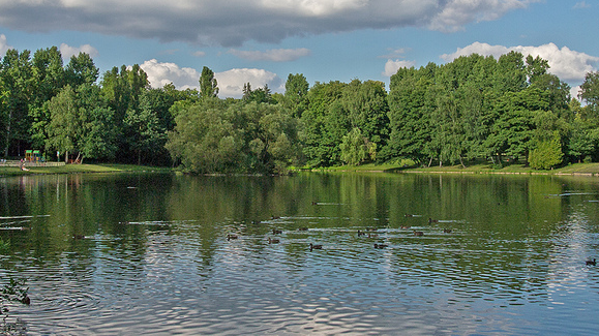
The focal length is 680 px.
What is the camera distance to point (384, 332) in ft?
47.5

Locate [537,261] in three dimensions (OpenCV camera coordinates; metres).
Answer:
(8.21, 3.20, 23.52)

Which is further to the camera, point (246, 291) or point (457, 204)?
point (457, 204)

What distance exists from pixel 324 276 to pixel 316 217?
57.4ft

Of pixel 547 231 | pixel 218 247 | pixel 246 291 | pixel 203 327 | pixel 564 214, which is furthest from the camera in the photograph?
pixel 564 214

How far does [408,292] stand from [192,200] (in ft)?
109

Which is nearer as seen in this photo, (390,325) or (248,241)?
(390,325)

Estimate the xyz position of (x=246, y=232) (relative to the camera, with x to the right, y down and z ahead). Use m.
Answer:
(-2.42, 2.93, 31.38)

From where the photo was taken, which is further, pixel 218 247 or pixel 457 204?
pixel 457 204

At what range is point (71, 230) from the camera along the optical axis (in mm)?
30864

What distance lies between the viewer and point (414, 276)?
20703 mm

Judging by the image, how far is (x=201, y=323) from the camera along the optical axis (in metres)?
15.1

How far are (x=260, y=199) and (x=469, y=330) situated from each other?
37.6 meters

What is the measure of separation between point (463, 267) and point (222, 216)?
61.4ft

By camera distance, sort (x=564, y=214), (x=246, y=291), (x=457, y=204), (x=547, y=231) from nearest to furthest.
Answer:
1. (x=246, y=291)
2. (x=547, y=231)
3. (x=564, y=214)
4. (x=457, y=204)

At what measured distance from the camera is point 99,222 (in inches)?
1340

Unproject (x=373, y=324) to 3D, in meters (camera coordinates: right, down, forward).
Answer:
(1.64, 3.44, 15.13)

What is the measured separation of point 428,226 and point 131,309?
66.0 ft

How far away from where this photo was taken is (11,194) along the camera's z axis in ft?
166

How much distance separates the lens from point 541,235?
99.2 ft

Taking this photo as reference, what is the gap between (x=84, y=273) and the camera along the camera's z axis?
20.5 meters

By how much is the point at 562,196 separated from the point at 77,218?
119 ft

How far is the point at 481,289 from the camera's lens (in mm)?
18748
